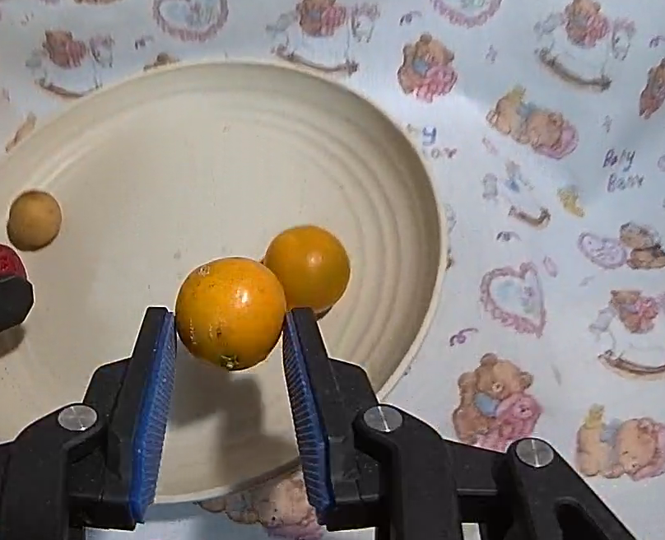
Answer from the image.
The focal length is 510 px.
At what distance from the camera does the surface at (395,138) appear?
Approx. 194 mm
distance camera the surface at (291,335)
Approx. 110 mm
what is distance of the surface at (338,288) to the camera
Approx. 165 mm
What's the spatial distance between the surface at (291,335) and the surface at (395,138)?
Approx. 112 mm
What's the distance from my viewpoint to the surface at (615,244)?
Approx. 224 mm
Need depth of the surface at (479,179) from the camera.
Approx. 213 mm
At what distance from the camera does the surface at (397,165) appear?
Approx. 193 mm
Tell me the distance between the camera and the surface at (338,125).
Approx. 209 mm
